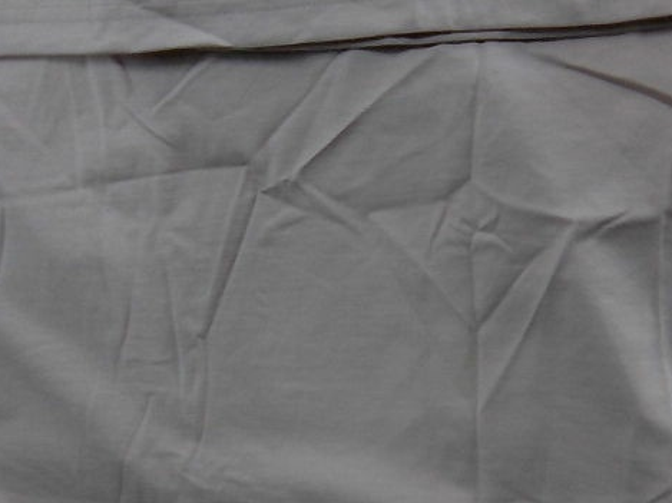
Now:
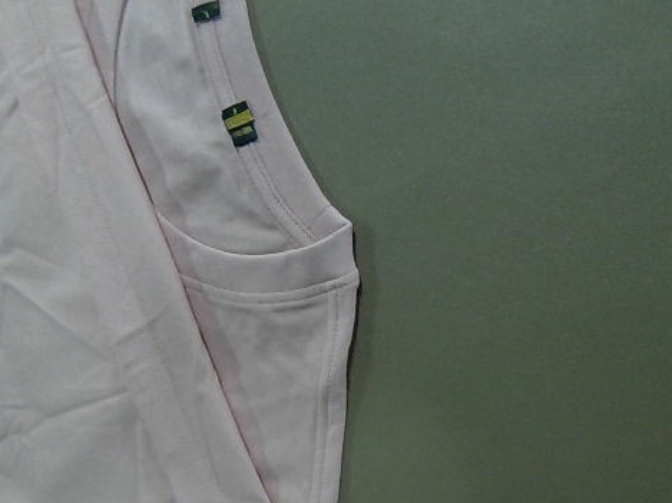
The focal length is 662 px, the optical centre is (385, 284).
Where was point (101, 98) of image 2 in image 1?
out of view
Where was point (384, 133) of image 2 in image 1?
out of view
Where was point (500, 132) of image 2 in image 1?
out of view
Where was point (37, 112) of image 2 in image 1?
out of view
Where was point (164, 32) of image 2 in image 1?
out of view
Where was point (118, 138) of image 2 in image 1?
out of view
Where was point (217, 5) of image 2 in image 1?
out of view
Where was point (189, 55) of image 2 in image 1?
out of view
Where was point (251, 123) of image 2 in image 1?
out of view
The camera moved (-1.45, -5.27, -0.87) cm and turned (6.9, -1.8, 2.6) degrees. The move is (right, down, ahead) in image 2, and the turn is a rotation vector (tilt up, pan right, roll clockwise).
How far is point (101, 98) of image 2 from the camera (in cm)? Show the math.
Match in image 1: out of view, so can't triangulate
Estimated depth ≈ 29.3 cm
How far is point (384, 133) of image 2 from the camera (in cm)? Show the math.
Match in image 1: out of view, so can't triangulate
Estimated depth ≈ 26.4 cm
